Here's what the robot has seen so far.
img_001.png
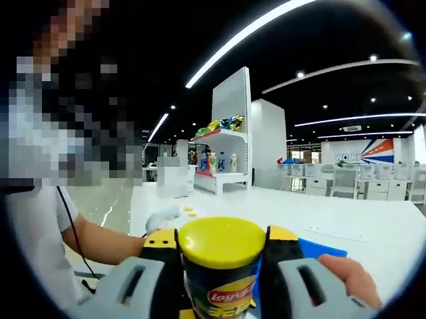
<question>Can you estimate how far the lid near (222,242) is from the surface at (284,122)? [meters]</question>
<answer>3.96</answer>
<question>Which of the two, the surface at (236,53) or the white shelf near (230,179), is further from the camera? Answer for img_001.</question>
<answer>surface at (236,53)</answer>
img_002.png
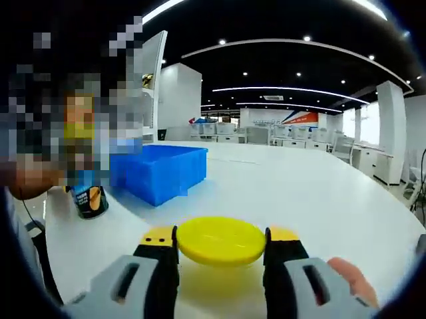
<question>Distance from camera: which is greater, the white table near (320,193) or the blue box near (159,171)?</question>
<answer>white table</answer>
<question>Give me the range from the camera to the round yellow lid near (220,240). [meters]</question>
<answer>0.08</answer>
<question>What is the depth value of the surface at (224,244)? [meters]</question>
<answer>0.08</answer>
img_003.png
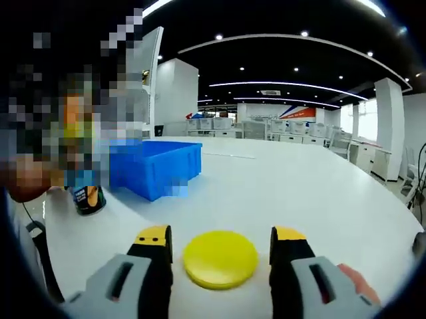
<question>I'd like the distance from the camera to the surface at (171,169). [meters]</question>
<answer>0.24</answer>
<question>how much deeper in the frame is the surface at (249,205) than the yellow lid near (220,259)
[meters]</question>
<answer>0.10</answer>
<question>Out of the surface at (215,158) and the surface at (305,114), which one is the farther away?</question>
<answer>surface at (305,114)</answer>
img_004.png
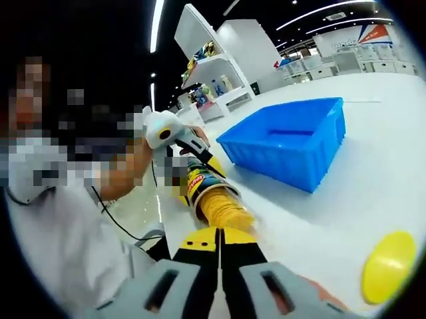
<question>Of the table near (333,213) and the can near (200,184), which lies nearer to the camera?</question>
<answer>table</answer>
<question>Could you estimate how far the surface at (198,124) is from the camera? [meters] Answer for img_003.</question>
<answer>2.78</answer>
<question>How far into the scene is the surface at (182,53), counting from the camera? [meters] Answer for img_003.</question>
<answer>2.65</answer>
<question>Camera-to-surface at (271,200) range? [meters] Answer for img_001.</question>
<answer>0.89</answer>
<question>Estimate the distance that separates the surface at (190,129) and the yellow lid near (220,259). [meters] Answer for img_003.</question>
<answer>2.91</answer>
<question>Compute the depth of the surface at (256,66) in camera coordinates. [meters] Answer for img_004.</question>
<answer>2.24</answer>
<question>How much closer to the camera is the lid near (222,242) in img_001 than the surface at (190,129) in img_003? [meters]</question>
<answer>2.77</answer>
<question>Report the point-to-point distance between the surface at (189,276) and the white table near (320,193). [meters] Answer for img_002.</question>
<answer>0.28</answer>
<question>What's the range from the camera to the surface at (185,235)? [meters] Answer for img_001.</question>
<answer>0.09</answer>
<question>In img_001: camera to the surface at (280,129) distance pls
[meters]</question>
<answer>3.29</answer>
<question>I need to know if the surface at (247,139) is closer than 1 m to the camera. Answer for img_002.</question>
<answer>No</answer>
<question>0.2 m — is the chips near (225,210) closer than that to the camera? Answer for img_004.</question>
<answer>Yes</answer>
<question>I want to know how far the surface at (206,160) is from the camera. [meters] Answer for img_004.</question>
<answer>0.27</answer>
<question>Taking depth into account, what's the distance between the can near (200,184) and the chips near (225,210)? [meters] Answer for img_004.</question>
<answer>0.06</answer>
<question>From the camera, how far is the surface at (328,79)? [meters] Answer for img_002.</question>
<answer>2.79</answer>
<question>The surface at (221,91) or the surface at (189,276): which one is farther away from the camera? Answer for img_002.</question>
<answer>surface at (221,91)</answer>
